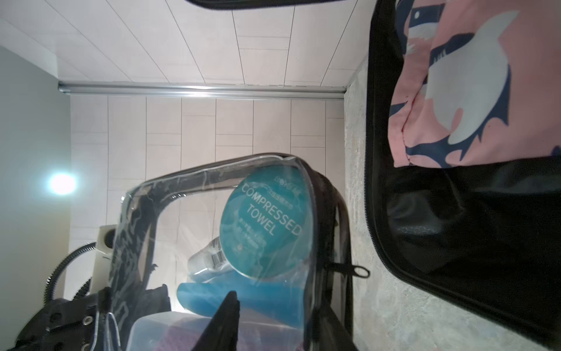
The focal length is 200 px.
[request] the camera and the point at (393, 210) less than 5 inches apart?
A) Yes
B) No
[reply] B
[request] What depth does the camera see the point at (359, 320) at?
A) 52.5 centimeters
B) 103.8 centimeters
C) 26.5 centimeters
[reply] A
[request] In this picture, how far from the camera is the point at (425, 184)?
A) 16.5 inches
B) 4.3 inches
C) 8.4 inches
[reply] C
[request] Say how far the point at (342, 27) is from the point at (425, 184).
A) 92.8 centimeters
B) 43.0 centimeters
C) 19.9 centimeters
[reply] B
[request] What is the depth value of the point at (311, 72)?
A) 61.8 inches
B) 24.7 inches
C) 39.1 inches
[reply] B
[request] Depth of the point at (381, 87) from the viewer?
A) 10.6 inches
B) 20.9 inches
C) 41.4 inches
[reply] A
